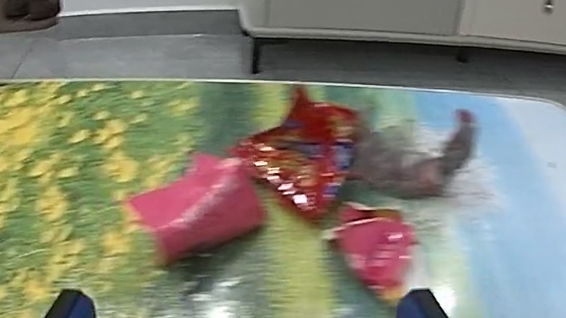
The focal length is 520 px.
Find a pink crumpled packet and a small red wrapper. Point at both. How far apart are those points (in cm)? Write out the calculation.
Pink crumpled packet: pixel (200, 211), depth ≈ 26.2 cm
Small red wrapper: pixel (377, 249), depth ≈ 25.5 cm
Difference across the image ≈ 9.2 cm
Depth difference = 26.2 - 25.5 = 0.7 cm
Distance = √(difference across the image² + depth difference²) = √(9.2² + 0.7²) = 9.2 cm
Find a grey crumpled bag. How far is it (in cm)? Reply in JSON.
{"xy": [411, 160], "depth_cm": 31.5}
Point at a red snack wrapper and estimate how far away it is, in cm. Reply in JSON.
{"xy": [305, 160], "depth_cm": 32.2}
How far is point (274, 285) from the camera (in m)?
0.265
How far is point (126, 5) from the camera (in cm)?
163.3
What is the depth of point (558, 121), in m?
0.412
